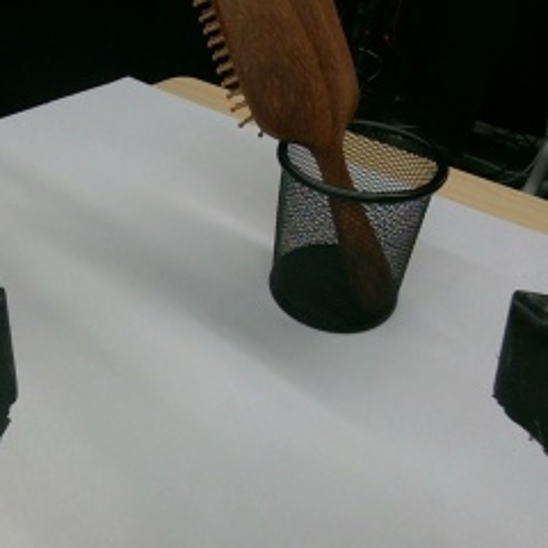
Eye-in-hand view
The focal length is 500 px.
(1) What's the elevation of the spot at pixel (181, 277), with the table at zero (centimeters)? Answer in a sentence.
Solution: It's 0.0 cm up.
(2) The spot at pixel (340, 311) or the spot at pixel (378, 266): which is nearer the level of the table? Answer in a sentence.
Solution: The spot at pixel (340, 311) is lower.
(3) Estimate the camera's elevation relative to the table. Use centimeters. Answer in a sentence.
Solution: The camera is at 22.1 cm.
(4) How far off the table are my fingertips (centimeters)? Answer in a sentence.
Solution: I'd estimate 14.3 cm.
